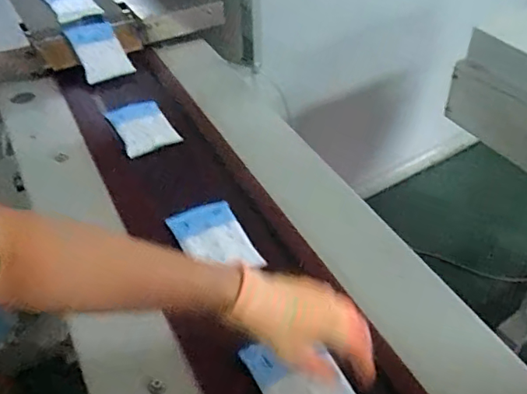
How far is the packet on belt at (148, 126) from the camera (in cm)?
88.9
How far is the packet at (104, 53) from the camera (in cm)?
100.9
